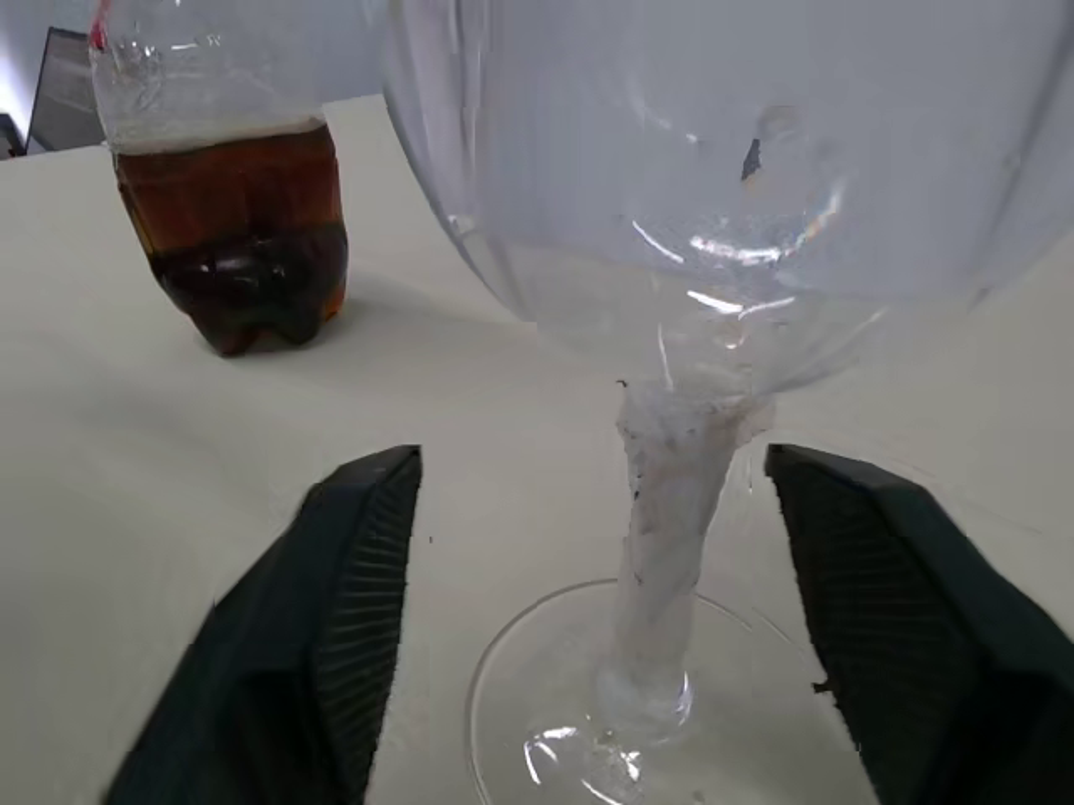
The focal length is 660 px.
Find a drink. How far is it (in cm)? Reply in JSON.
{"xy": [237, 218], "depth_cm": 23.5}
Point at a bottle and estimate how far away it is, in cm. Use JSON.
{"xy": [218, 135], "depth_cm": 22.2}
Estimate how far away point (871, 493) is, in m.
0.076
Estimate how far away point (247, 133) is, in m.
0.225
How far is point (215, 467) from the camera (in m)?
0.202
